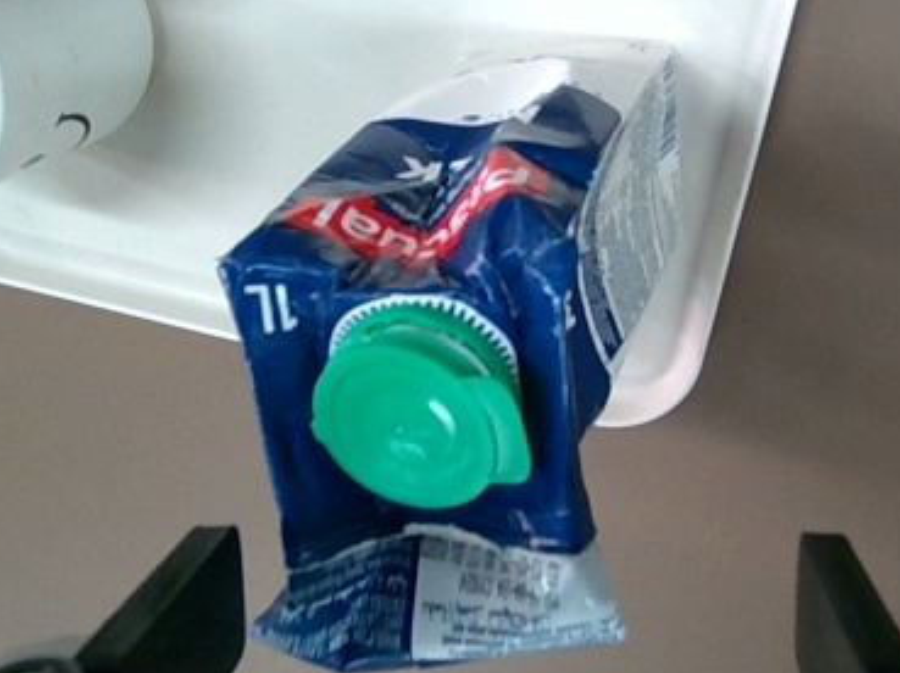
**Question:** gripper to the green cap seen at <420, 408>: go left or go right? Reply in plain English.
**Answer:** Pretty sure it's left.

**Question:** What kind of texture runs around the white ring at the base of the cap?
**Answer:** Fine ridges

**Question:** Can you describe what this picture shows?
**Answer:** A crumpled blue carton with a green cap sits partly over the edge of a white tray on a brown surface, with a white rounded object nearby and dark gripper fingers at the bottom.

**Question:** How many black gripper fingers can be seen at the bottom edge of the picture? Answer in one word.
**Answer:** Two

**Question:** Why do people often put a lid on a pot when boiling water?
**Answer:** A lid traps heat so the water boils faster.

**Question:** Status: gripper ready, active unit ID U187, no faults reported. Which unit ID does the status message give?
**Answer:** The active unit ID is U187.

